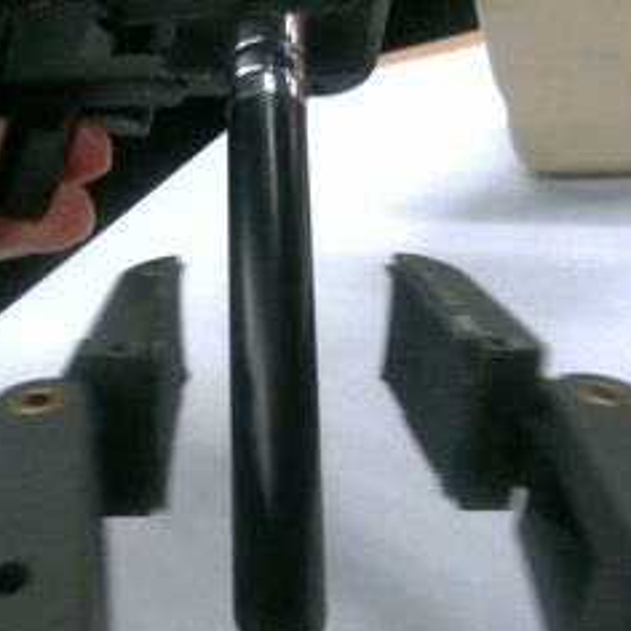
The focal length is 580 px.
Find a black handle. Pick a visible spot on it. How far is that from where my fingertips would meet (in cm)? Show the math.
Where the fingertips would meet: at (291, 354), depth ≈ 11.2 cm
Black handle: at (274, 348), depth ≈ 8.8 cm
Ahead = object depth - fingertip depth = 8.8 - 11.2 = -2.4 cm
Right of the fingertips ≈ -0.4 cm
Down from the fingertips ≈ -0.2 cm
Straight-line distance = √(ahead² + right² + down²) = √((-2.4)² + (-0.4)² + (-0.2)²) = 2.4 cm
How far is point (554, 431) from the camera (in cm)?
6.8
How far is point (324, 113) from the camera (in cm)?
46.2
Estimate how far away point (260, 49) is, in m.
0.096
